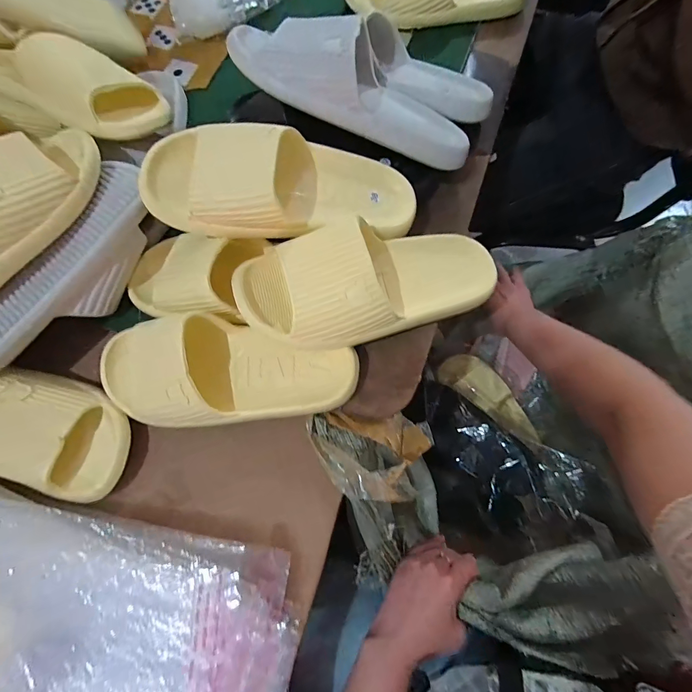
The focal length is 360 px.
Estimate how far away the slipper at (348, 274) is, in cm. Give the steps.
Opposite edges: (242, 318), (480, 244)
Actual span across the line of sight ≈ 22.8 cm
Span in pixels = √((480 − 242)² + (318 − 244)²) = 249 px
Depth = focal length × actual span ÷ span in pixels = 360 × 22.8 ÷ 249 = 33.0 cm
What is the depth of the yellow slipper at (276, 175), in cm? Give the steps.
Opposite edges: (138, 180), (409, 182)
Actual span across the line of sight ≈ 25.2 cm
Span in pixels = √((409 − 138)² + (182 − 180)²) = 271 px
Depth = focal length × actual span ÷ span in pixels = 360 × 25.2 ÷ 271 = 33.5 cm
